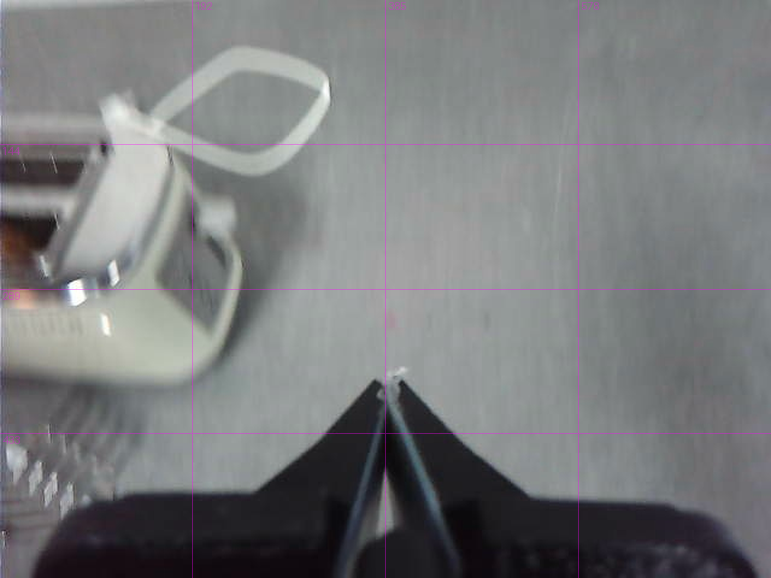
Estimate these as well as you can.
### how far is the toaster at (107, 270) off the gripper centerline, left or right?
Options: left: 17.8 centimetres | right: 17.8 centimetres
left: 17.8 centimetres

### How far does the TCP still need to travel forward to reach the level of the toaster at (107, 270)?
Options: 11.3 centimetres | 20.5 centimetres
20.5 centimetres

